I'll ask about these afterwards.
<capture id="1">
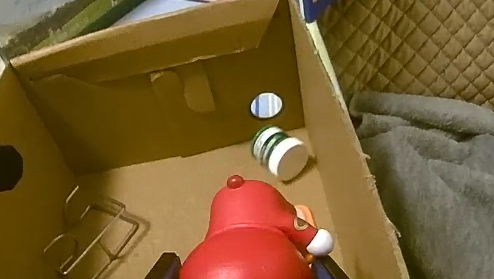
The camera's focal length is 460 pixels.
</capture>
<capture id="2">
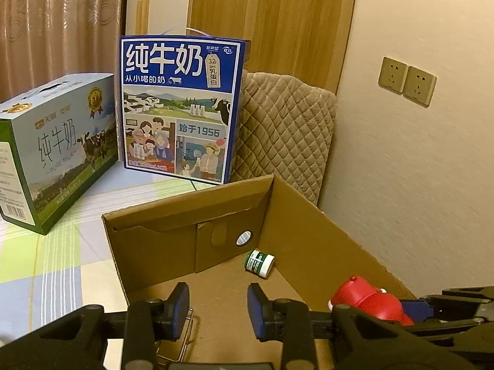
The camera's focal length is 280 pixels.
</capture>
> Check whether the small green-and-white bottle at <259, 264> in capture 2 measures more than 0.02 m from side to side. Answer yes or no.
Yes.
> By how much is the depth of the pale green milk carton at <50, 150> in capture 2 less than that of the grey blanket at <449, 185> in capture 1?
0.213 m.
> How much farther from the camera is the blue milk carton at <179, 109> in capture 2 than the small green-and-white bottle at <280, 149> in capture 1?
0.125 m.
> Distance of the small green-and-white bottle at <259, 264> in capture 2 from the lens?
0.366 m.
